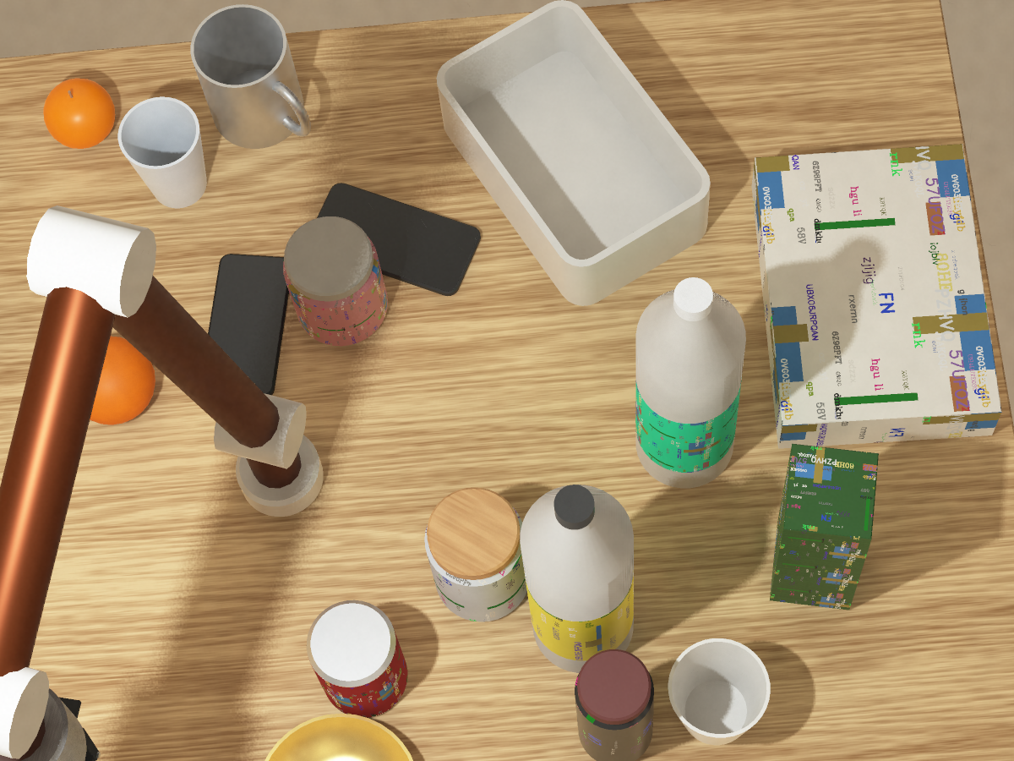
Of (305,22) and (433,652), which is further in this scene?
(305,22)

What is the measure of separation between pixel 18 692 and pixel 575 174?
2.943 feet

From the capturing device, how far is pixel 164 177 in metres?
1.994

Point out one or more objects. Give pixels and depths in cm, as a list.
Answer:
- can (357, 658): 177.4 cm
- mug (245, 59): 210.2 cm

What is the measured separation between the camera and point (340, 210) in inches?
80.74

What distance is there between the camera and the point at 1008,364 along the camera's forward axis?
2643 millimetres

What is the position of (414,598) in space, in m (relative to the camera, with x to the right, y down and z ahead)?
(-0.081, 0.191, 1.906)

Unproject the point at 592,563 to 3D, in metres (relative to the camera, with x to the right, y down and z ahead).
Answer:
(0.065, 0.139, 1.641)

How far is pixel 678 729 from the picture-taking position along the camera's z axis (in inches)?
72.76

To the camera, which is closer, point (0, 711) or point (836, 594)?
point (0, 711)

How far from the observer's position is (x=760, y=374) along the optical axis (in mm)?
1971

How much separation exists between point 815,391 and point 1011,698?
311mm

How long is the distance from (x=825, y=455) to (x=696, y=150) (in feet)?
1.443

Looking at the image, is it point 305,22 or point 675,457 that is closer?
point 675,457

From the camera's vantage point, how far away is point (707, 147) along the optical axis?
2.065 meters

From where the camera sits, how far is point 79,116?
6.724 feet

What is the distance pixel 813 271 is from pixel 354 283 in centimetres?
41.1

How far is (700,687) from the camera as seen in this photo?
1.857 meters
